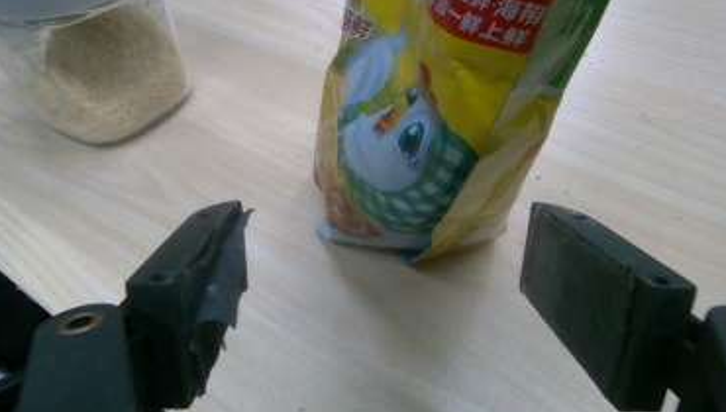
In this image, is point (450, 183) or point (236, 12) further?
point (236, 12)

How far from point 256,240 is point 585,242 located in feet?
0.431

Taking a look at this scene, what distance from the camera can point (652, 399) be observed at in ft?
0.241

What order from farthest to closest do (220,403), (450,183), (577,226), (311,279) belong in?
(311,279) → (220,403) → (450,183) → (577,226)

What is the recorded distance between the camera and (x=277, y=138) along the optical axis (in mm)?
221

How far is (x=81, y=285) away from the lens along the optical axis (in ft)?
0.535

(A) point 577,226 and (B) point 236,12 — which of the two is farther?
(B) point 236,12

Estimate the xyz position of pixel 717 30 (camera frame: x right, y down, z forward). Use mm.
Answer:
(252, -125, 311)

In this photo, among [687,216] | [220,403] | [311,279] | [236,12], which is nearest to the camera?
[220,403]

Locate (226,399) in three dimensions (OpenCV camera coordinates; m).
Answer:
(-0.045, 0.063, 0.139)

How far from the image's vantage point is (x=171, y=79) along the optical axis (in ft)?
0.725

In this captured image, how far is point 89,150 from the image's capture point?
21.2 centimetres

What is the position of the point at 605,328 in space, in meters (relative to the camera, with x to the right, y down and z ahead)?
(0.042, 0.022, 0.077)

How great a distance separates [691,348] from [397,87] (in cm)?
8.6

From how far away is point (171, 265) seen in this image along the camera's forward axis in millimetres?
69

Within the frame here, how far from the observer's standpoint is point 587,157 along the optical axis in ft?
0.719

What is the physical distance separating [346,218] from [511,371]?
77 mm

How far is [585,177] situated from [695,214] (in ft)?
0.155

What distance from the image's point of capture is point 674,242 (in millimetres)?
187

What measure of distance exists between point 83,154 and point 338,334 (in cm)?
16.2

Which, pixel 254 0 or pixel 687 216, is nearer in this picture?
pixel 687 216

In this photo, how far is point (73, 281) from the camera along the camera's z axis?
0.164 meters

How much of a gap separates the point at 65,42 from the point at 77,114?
38mm
